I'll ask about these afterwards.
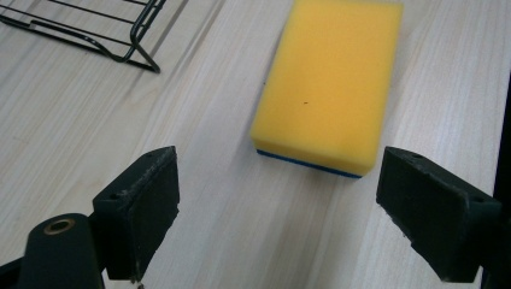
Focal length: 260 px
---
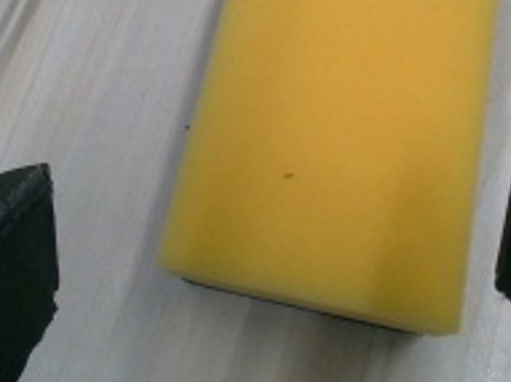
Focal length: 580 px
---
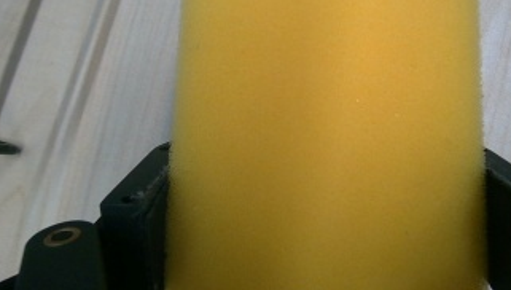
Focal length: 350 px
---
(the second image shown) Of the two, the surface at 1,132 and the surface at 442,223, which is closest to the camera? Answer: surface at 442,223
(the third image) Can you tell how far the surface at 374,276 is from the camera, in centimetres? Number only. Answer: 6.6
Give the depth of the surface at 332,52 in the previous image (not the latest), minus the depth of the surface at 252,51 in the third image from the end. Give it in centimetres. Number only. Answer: -6.3
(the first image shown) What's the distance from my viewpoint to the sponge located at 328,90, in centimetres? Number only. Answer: 14.9
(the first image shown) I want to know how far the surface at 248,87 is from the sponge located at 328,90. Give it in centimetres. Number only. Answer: 6.8
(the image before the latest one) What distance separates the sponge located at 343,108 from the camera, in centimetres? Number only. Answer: 14.1
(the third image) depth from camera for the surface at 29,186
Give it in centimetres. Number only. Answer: 14.6
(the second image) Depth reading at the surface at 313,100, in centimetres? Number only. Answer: 14.2
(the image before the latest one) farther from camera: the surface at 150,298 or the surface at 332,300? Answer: surface at 150,298
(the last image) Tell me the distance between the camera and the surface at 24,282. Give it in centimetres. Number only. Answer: 5.6
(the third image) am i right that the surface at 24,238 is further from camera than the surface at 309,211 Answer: yes
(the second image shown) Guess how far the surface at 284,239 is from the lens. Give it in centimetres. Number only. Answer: 13.4
